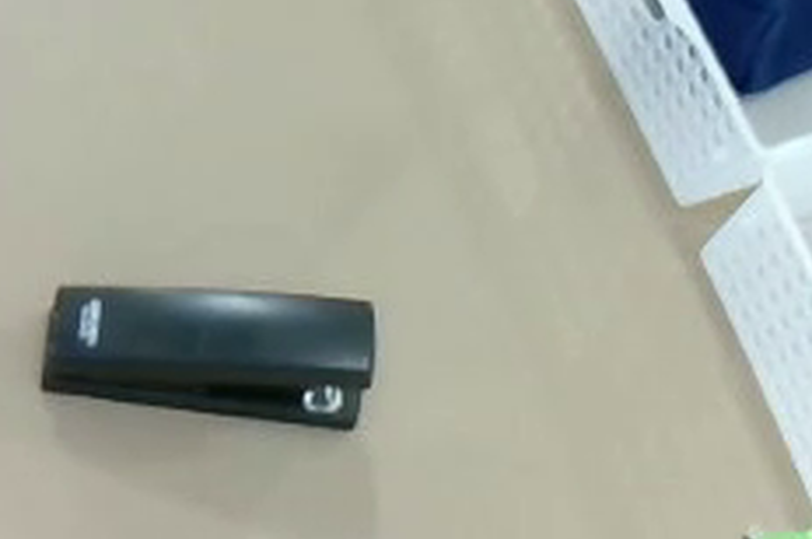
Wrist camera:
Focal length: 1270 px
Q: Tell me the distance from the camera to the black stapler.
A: about 16.8 inches
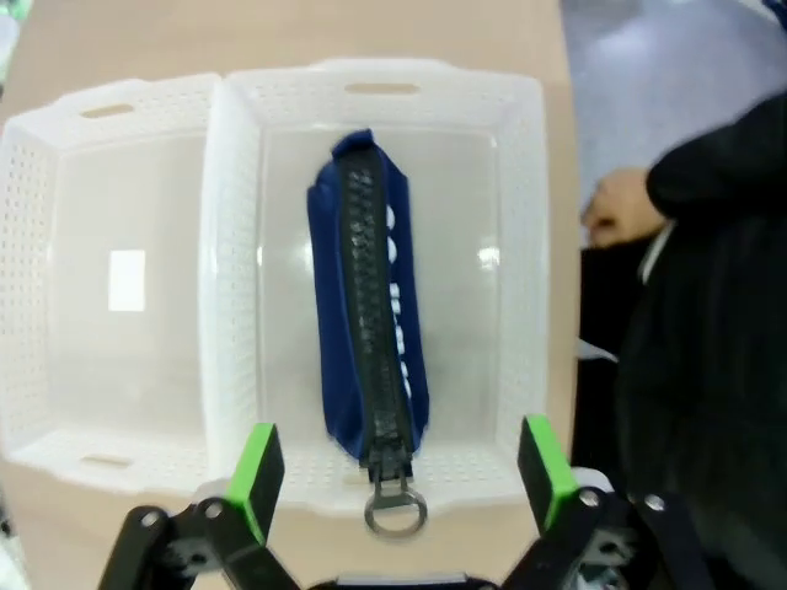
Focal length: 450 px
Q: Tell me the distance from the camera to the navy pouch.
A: about 9.6 inches
